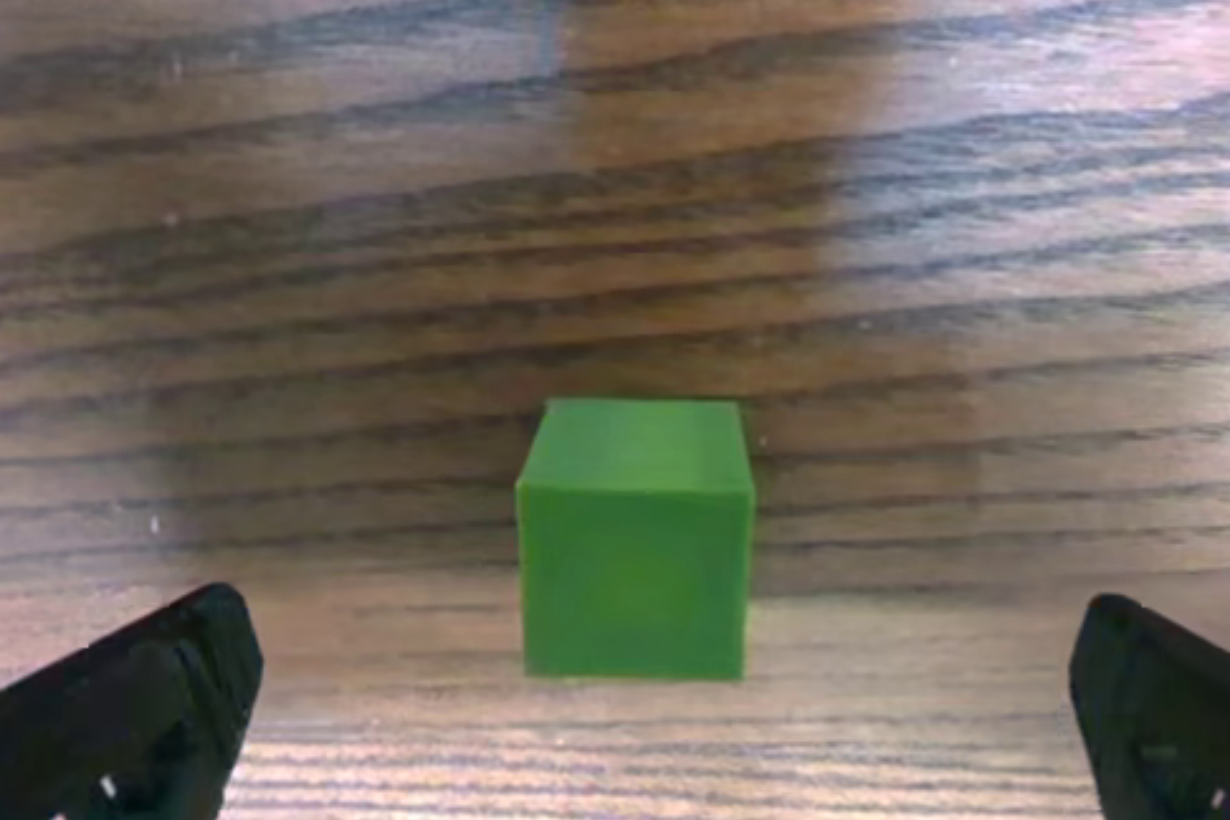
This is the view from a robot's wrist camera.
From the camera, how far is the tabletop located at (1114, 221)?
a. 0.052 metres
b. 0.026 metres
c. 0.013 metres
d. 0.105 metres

d

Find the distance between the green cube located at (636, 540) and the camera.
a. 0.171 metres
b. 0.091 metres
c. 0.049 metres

b

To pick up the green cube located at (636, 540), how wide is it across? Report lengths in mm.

25 millimetres

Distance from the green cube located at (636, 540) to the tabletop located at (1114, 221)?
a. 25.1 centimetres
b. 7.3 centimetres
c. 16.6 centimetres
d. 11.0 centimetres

b

